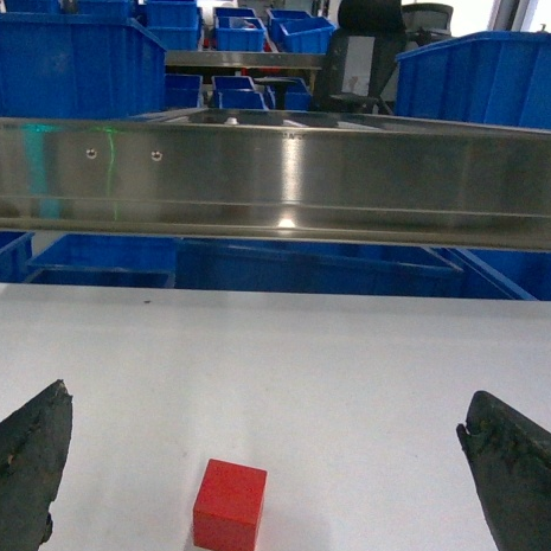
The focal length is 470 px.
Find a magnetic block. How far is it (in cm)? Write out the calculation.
Position in the image: (230, 508)
Edge pixels: (195, 501), (259, 515)
Apparent size = sqrt((259 - 195)^2 + (515 - 501)^2) = 66 px
Physical size ≈ 3.4 cm
Depth = focal length * physical size / apparent size = 470 * 3.4 / 66 = 24.2 cm
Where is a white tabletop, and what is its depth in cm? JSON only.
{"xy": [334, 357], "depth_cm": 42.3}
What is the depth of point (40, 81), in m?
0.84
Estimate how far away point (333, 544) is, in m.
0.27
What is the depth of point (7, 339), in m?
0.43
